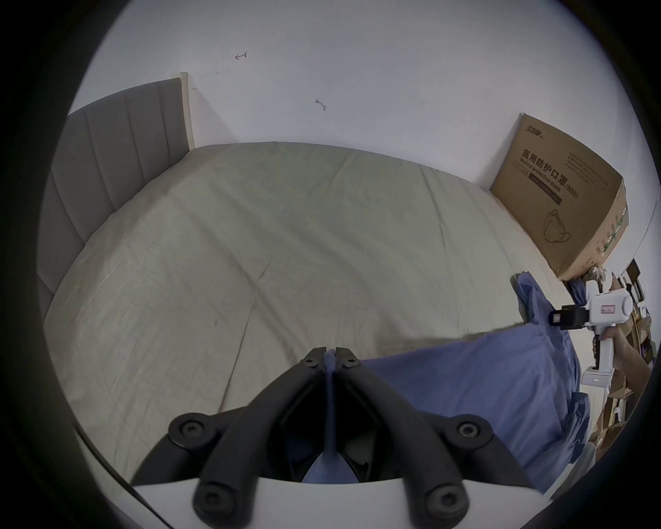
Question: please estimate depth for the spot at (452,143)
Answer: 647 millimetres

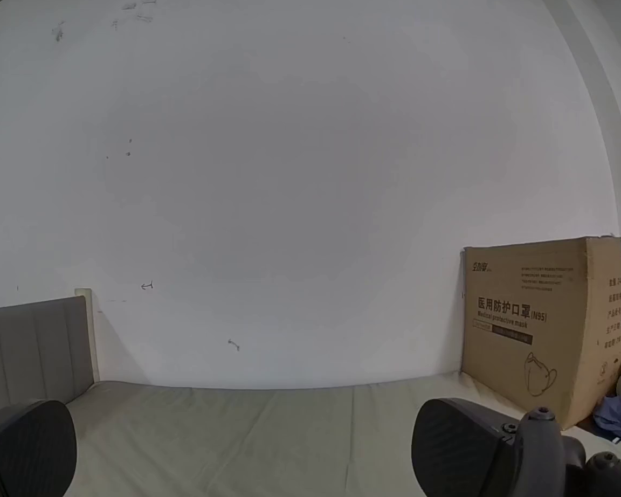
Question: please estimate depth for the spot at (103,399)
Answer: 794 millimetres

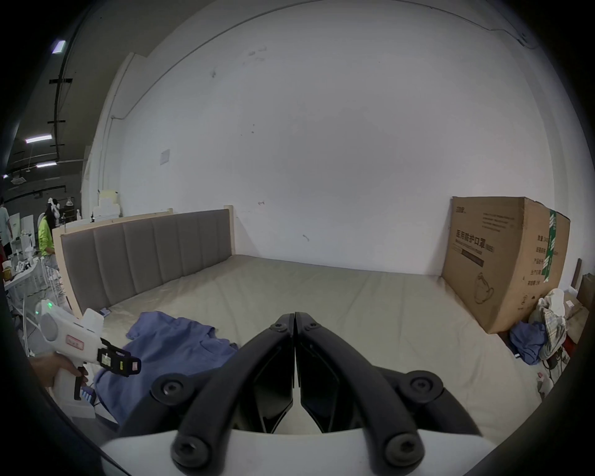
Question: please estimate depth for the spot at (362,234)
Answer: 1021 millimetres

